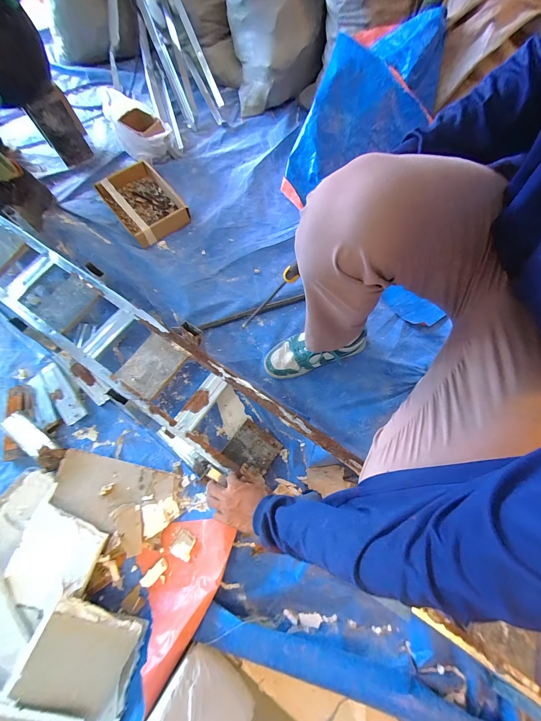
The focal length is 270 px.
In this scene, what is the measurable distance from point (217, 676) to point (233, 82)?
1.870 m

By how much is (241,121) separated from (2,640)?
64.78 inches

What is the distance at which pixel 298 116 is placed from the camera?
113.0cm

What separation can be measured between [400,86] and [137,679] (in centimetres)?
164.7

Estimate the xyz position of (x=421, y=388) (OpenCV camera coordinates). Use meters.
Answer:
(0.228, 0.042, 0.413)

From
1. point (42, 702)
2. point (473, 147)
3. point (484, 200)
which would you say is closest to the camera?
point (484, 200)

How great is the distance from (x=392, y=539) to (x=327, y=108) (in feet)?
3.805

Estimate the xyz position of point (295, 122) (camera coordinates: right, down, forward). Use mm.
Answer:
(102, -963, 1112)

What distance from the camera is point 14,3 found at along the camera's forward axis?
2.064 ft

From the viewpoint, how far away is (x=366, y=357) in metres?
0.764

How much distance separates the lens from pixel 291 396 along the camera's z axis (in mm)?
714

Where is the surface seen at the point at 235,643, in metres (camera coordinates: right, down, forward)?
(-0.064, 0.519, 0.503)

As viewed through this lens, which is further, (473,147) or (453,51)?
(453,51)

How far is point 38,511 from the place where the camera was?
1.909 feet

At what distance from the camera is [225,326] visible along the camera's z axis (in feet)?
2.580

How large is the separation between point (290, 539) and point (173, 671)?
363 mm

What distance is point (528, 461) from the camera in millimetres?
233

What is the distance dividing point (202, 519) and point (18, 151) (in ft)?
4.784

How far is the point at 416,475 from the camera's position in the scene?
31.6cm

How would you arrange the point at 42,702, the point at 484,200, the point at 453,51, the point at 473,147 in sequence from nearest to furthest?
1. the point at 484,200
2. the point at 473,147
3. the point at 42,702
4. the point at 453,51

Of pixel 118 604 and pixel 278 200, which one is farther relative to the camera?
pixel 278 200

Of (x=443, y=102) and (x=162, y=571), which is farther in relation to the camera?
(x=443, y=102)

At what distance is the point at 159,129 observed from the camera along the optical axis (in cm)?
93.0
